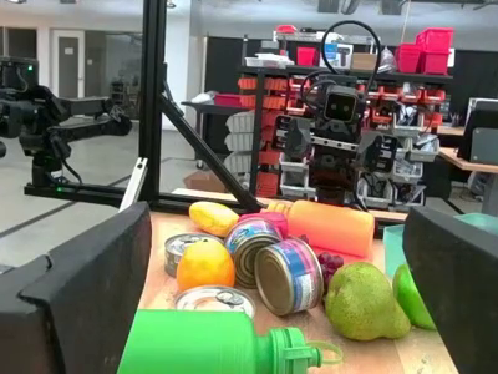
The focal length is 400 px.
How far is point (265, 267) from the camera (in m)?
0.475
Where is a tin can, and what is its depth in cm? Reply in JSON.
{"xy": [254, 234], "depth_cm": 52.3}
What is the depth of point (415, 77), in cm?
207.6
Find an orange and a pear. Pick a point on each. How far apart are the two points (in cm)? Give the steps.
Orange: at (204, 263), depth: about 46.9 cm
Pear: at (365, 313), depth: about 40.8 cm
Difference across the image: about 17.2 cm
Depth difference = 46.9 - 40.8 = 6.1 cm
Total distance = sqrt(difference across the image^2 + depth difference^2) = sqrt(17.2^2 + 6.1^2) = 18.2 cm
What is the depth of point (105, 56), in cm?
533.7
